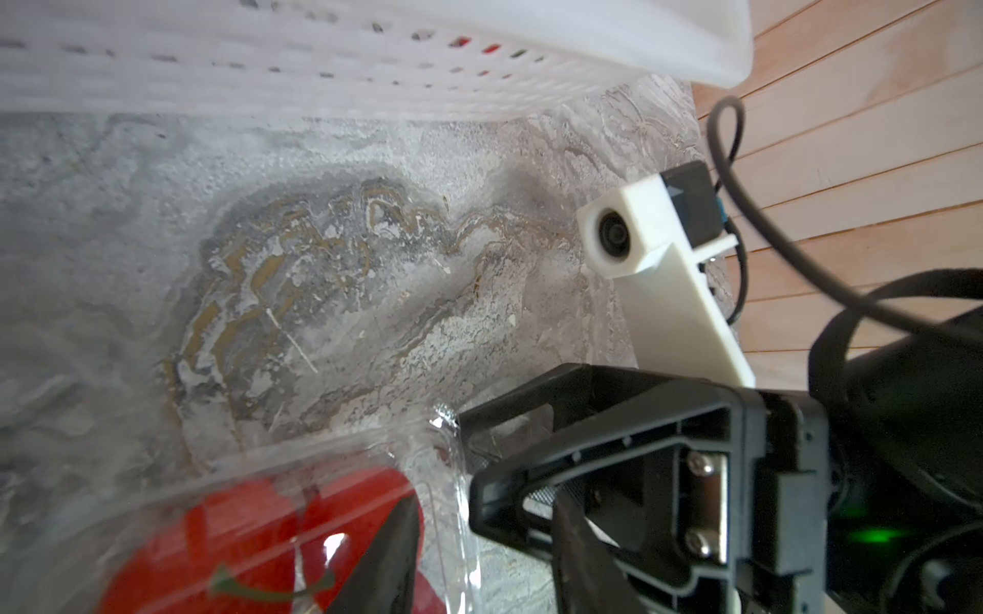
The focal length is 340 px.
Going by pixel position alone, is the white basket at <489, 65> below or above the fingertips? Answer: above
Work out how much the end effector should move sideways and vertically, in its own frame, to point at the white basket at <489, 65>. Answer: right 0.002 m, up 0.103 m
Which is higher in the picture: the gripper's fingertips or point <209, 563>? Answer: the gripper's fingertips
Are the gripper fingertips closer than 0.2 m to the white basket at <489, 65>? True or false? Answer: true
